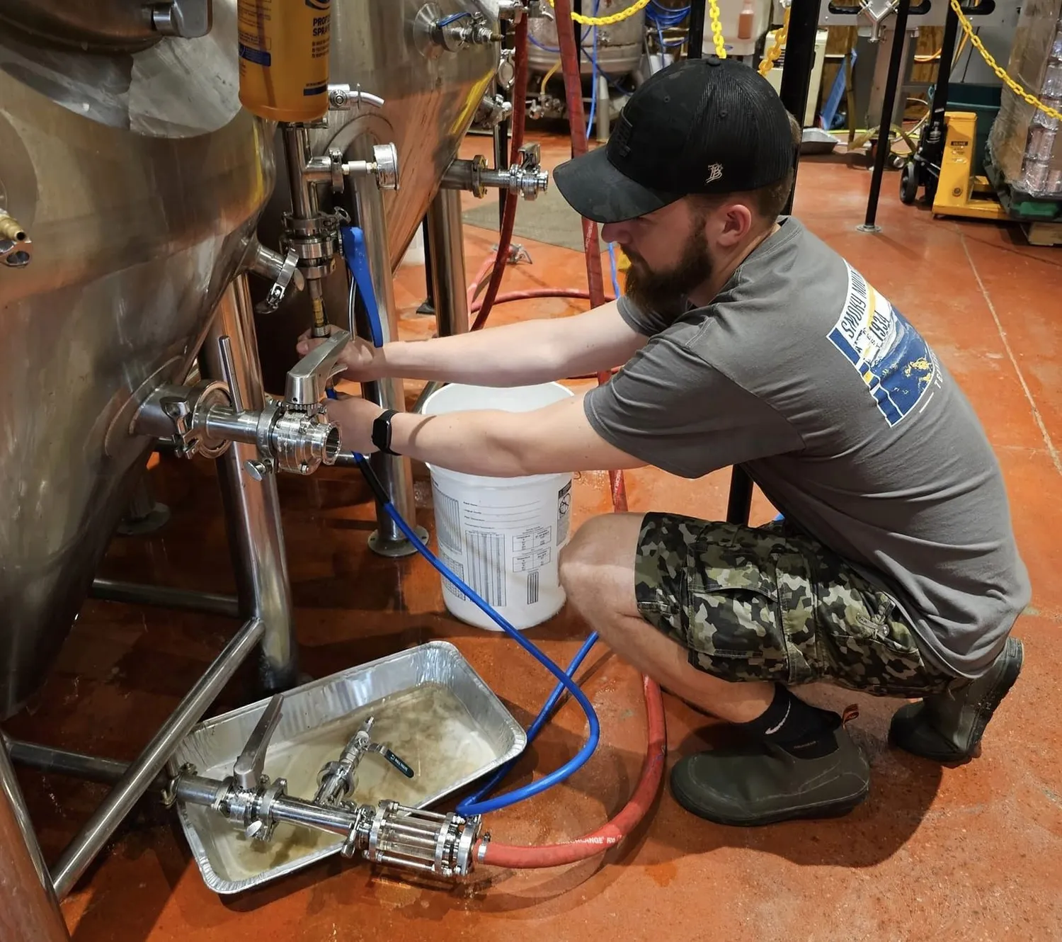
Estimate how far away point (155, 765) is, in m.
1.01
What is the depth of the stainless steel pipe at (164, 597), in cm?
139.7
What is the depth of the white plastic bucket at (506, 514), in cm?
138.2
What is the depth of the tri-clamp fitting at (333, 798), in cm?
101.1
